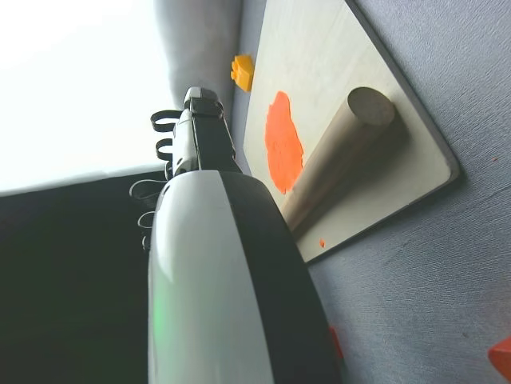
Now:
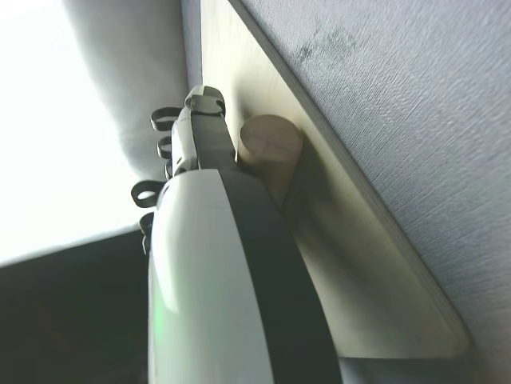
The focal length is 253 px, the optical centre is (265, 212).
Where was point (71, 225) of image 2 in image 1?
[113, 155]
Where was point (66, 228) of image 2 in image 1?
[108, 158]
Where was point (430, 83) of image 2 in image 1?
out of view
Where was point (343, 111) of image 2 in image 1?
[397, 17]
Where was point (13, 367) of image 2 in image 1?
[54, 278]
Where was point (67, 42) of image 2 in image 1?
out of view
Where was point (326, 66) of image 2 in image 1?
out of view
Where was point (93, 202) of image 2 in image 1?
[135, 135]
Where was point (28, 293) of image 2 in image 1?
[70, 215]
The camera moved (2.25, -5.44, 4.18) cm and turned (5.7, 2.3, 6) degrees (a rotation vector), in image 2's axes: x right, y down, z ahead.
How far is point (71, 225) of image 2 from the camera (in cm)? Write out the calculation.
Match in image 1: (113, 155)
Lens distortion: too large to triangulate
Depth by eye ≈ 45.4 cm
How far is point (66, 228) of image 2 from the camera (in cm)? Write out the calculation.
Match in image 1: (108, 158)
Lens distortion: too large to triangulate
Depth by eye ≈ 45.6 cm
